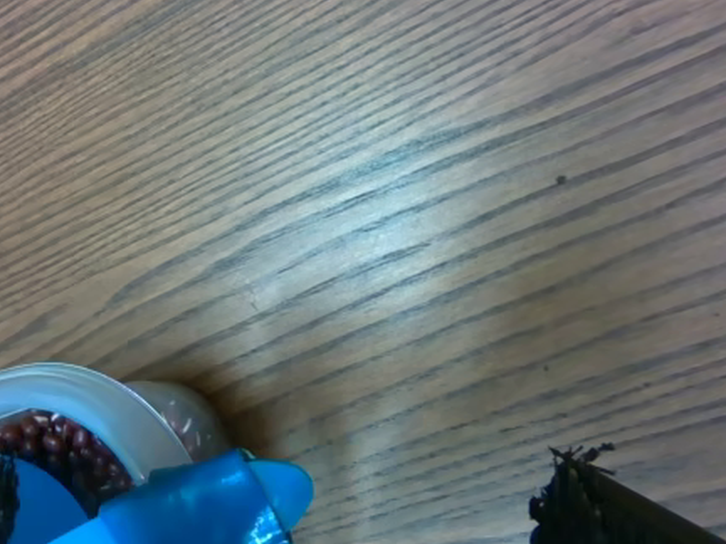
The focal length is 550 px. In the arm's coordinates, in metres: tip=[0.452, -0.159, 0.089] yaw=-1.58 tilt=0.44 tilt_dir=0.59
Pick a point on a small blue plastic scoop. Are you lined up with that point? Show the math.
Small blue plastic scoop: pixel (190, 534)
Spot straight below the gripper: (357, 372)
Gap right in the picture: about -0.023 m
Gap up in the picture: about -0.018 m
Picture right, in the arm's axes = (cos(yaw), sin(yaw)) = (cos(-1.58), sin(-1.58)) = (-0.009, -1.000)
Picture up, in the arm's axes = (-sin(yaw), cos(yaw)) = (1.000, -0.009)
Move = gap right * picture right + gap up * picture up = -0.023 * (-0.009, -1.000) + (-0.018) * (1.000, -0.009) = (-0.018, 0.023) m
New position = tip + move = (0.452, -0.159) + (-0.018, 0.023) = (0.434, -0.136) m
Length of the move = sqrt((-0.018)^2 + 0.023^2) = 0.029 m
Lined up (within 0.02 m)? 0.029 >= 0.02, so no
